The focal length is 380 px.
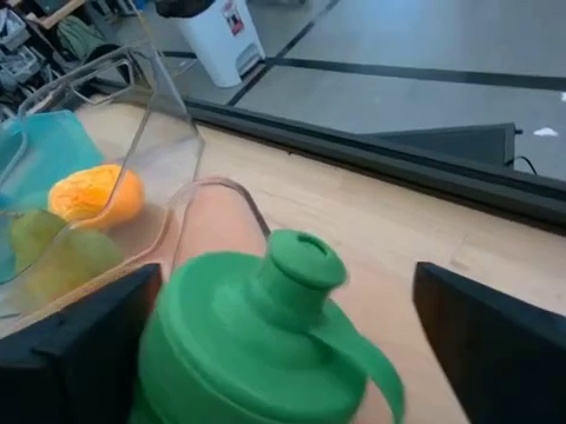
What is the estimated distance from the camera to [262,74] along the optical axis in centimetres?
211.3

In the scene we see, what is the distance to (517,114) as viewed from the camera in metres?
1.341

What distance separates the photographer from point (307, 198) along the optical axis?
11.87 inches

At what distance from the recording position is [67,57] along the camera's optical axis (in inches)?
79.22

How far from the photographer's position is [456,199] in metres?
0.246

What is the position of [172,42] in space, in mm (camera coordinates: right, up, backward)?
(-724, 1108, -2427)

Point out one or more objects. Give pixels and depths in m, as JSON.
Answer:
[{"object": "orange fruit", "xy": [92, 193], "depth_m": 0.315}, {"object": "green bottle", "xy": [260, 330], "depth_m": 0.076}]

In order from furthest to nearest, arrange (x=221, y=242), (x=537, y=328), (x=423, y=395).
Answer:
(x=221, y=242) → (x=423, y=395) → (x=537, y=328)

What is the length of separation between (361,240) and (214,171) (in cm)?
17.7

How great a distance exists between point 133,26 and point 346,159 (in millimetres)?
2568

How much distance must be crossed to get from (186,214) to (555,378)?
0.312m

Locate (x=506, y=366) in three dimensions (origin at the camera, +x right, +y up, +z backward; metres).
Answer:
(0.042, -0.030, -0.075)

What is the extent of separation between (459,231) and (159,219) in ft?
0.806

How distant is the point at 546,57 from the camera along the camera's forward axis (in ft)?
4.784

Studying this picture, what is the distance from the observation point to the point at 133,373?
83 millimetres

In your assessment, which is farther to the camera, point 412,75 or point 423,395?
point 412,75

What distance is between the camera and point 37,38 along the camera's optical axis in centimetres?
186.9
